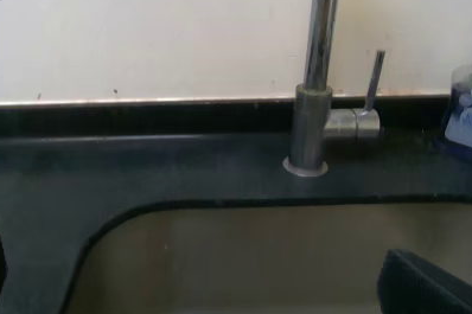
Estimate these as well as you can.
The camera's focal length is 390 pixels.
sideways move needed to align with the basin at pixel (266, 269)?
6.2 cm right
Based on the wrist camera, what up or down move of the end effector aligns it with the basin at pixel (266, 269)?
19.7 cm down
